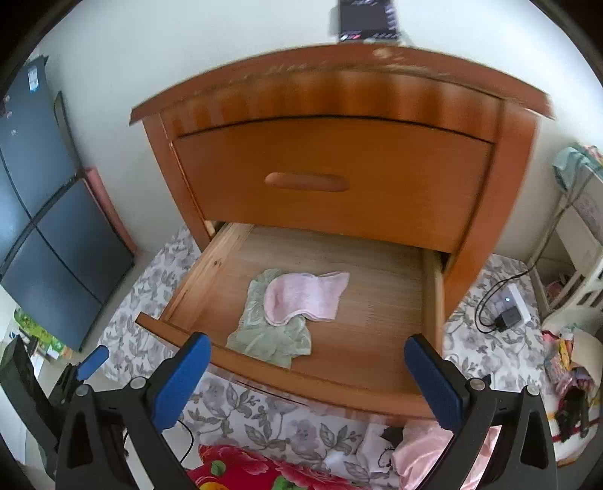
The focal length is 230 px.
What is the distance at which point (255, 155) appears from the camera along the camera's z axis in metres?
0.249

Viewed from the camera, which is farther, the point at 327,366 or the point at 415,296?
the point at 415,296

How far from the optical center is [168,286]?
62.7 cm

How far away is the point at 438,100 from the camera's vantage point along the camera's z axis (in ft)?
0.468

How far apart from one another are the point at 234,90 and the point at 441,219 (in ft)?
0.850

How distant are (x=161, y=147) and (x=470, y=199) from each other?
1.293 feet

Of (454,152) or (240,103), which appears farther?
(240,103)

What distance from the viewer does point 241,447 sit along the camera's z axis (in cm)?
30.4

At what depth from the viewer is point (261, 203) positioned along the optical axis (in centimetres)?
29.8

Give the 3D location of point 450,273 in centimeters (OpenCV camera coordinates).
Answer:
(19.9, 3.5, 26.2)

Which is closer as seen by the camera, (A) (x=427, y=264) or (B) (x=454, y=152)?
(B) (x=454, y=152)

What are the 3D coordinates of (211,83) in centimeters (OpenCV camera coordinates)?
(-8.5, -15.6, 16.8)

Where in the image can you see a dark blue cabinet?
[56, 245]

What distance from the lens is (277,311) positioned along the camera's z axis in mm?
308

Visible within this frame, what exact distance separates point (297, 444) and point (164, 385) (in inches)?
15.61

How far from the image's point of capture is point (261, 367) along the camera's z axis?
182mm

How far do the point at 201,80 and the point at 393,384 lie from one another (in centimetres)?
40.5

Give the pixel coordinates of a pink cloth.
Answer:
[421,448]

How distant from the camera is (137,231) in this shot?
1.305 metres
